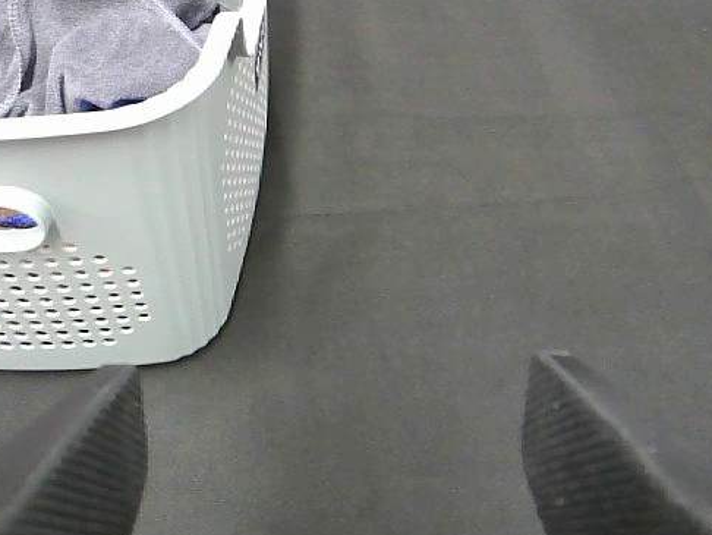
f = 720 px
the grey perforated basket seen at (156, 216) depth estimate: 296 mm.
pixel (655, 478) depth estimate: 84 mm.
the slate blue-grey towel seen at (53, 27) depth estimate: 429 mm.
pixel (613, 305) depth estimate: 443 mm.
